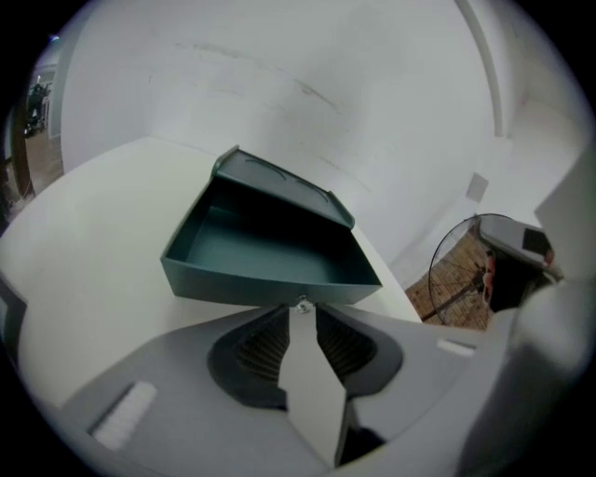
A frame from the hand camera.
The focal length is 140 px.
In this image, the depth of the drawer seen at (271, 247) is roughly 23 centimetres.
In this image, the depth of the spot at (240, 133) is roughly 32 centimetres.
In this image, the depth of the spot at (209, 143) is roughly 31 centimetres.
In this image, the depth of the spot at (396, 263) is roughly 111 centimetres.
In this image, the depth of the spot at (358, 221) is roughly 64 centimetres.
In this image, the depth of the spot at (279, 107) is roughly 29 centimetres.
